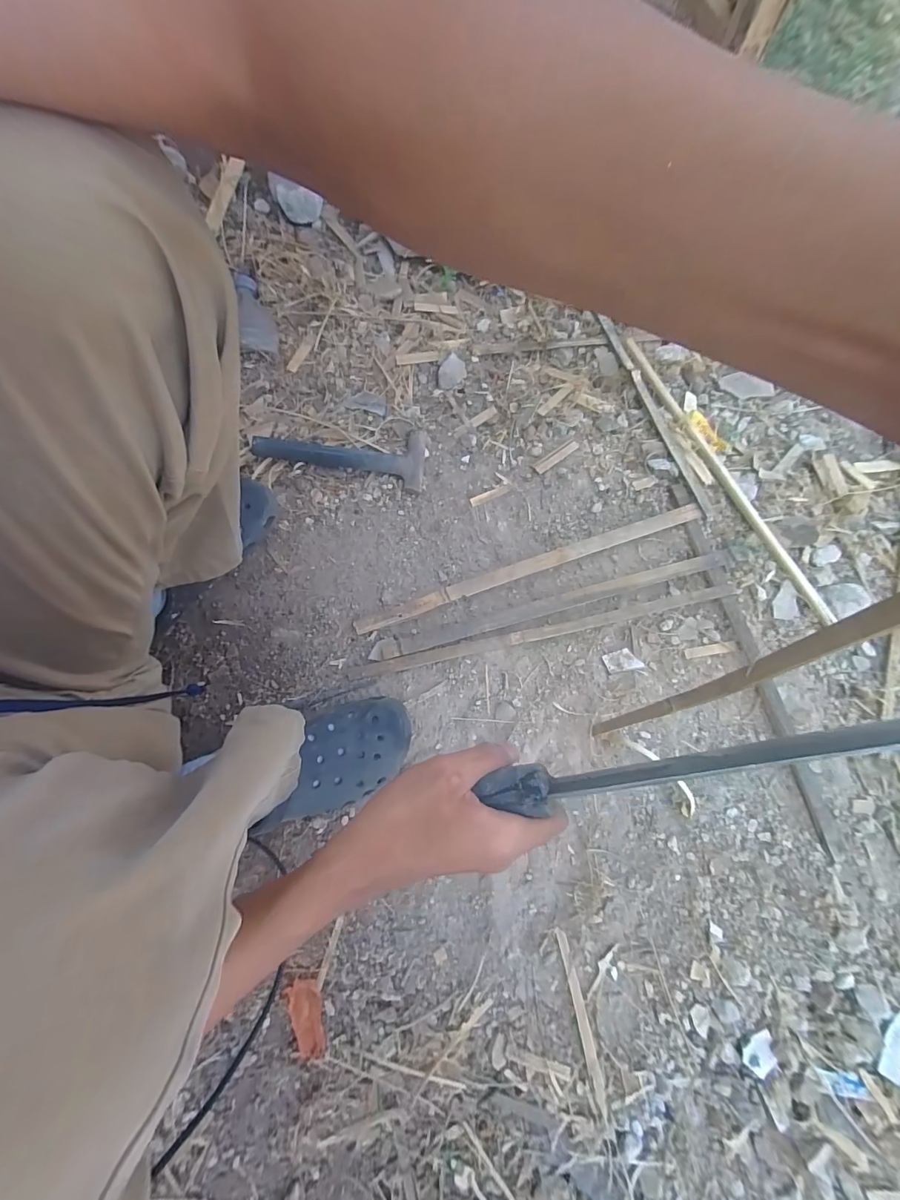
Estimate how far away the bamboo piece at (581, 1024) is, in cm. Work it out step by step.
Endpoints: (561, 928), (607, 1122)
True span ~ 21.8 cm
Span in pixels = sqrt((607 - 561)**2 + (1122 - 928)**2) = 199 px
Focal length ~ 440 px
Depth = focal length * true span / span in pixels = 440 * 21.8 / 199 = 48.2 cm
